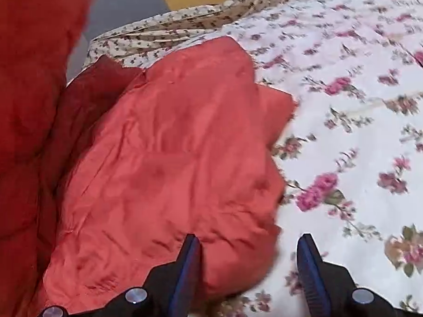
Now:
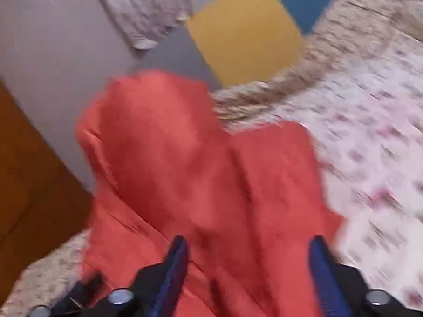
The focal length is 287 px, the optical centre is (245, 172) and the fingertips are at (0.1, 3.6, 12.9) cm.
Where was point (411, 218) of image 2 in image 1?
[376, 102]
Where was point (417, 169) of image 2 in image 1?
[379, 64]
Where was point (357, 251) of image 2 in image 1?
[311, 131]
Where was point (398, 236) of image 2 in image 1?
[361, 117]
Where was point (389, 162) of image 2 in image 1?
[346, 58]
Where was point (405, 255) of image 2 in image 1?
[372, 135]
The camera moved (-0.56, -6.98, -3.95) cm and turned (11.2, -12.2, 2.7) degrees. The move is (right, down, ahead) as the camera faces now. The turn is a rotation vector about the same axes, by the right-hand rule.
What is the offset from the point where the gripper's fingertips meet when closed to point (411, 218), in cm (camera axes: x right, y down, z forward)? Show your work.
In image 1: (376, 102)
Lens distortion: too large to triangulate
Depth by eye ≈ 24.5 cm
Right of the camera ≈ 16.3 cm
Down from the camera ≈ 4.5 cm
From the fingertips = (right, down, depth) - fingertips = (16.3, 4.5, 24.5) - (0.1, 3.6, 12.9) = (16.2, 0.9, 11.6) cm
If I closed now, would that point be between the fingertips? no
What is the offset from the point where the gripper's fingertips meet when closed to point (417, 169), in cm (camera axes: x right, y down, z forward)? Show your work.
In image 1: (379, 64)
Lens distortion: too large to triangulate
Depth by eye ≈ 28.4 cm
Right of the camera ≈ 19.6 cm
Down from the camera ≈ -0.3 cm
From the fingertips = (right, down, depth) - fingertips = (19.6, -0.3, 28.4) - (0.1, 3.6, 12.9) = (19.5, -3.9, 15.5) cm
If I closed now, would that point be between the fingertips? no
